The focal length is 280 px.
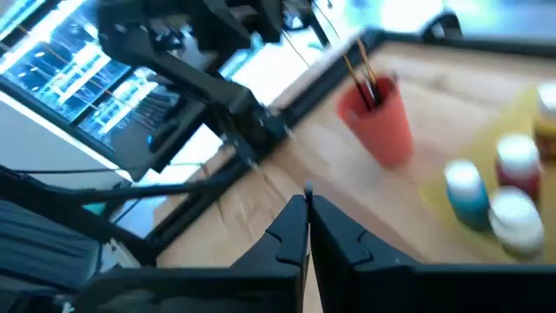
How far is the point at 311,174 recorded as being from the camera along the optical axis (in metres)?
0.518

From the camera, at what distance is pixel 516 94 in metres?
0.385

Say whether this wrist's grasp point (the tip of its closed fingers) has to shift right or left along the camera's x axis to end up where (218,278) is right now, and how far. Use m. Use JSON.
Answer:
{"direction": "left", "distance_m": 0.019}

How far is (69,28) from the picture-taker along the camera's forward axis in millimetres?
2803

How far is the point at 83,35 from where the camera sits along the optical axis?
287.0 cm

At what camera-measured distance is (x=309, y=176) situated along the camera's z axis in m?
0.516

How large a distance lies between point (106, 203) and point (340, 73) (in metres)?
0.563

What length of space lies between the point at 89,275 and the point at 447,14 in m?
3.208

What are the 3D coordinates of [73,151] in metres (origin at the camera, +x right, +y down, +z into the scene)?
(-2.294, -0.052, 3.033)

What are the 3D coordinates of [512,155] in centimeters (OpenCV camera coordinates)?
(19.7, -0.1, 24.0)

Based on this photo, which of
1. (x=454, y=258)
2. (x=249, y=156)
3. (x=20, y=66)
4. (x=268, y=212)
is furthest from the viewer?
(x=20, y=66)

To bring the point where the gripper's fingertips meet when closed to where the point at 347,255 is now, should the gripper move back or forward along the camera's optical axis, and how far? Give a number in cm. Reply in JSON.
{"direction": "back", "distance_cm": 4.8}

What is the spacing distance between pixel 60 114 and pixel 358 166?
11.909 feet

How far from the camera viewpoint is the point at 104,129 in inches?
127.03

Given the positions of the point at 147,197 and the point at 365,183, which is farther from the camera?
the point at 147,197

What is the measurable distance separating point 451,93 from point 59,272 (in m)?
3.053

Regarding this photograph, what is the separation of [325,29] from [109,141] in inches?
108.24

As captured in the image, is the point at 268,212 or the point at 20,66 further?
the point at 20,66

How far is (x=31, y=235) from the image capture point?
7.756 feet

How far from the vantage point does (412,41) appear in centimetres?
58.2

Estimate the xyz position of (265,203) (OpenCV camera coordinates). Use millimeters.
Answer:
(-36, 89, 540)

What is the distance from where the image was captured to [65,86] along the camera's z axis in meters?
2.952

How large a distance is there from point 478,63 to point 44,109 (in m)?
3.761

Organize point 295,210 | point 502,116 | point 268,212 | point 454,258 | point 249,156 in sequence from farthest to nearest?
1. point 249,156
2. point 268,212
3. point 502,116
4. point 454,258
5. point 295,210

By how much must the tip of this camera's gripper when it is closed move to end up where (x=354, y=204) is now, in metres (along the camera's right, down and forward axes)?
(0.095, 0.054, 0.315)

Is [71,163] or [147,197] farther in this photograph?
[71,163]

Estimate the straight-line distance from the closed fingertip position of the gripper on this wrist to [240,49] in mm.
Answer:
183
